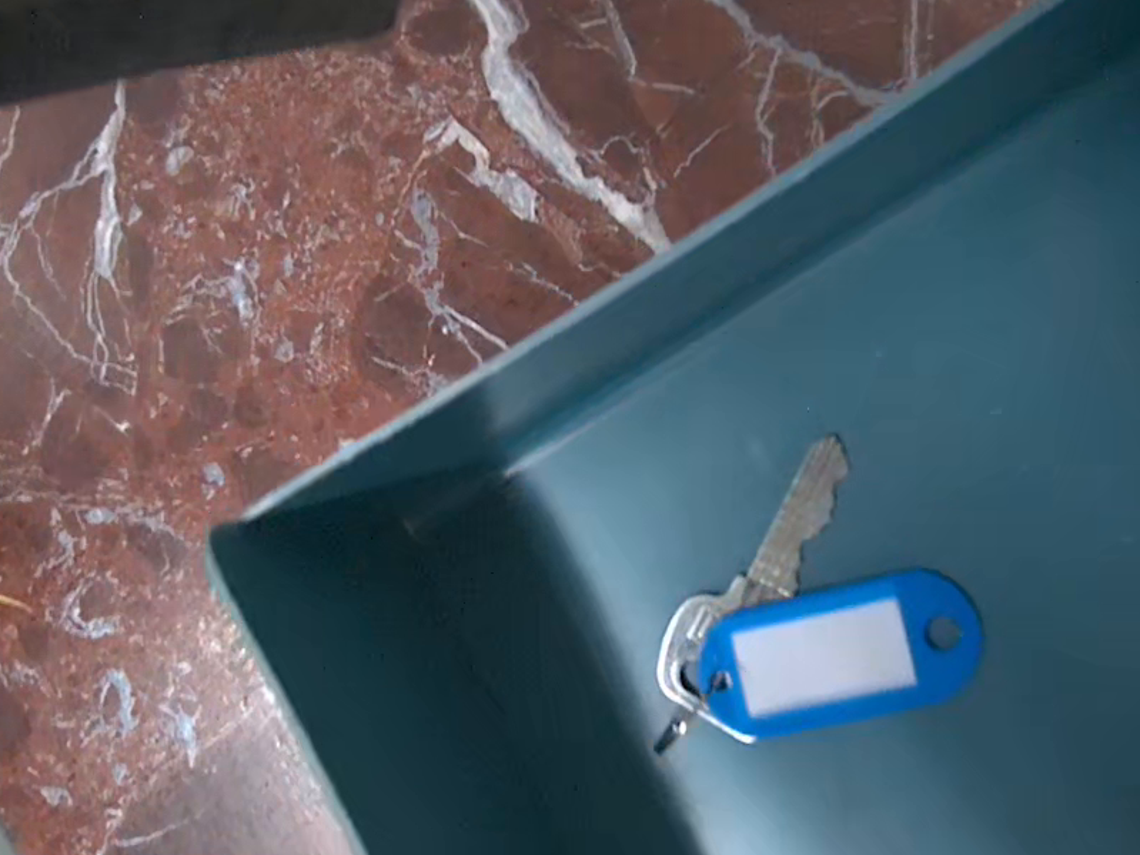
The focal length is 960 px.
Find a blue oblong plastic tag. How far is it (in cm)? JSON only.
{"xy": [858, 651], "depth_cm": 16.9}
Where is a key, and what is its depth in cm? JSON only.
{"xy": [801, 520], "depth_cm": 17.2}
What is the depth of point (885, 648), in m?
0.17
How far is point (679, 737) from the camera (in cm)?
17.8
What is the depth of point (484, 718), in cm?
17.8
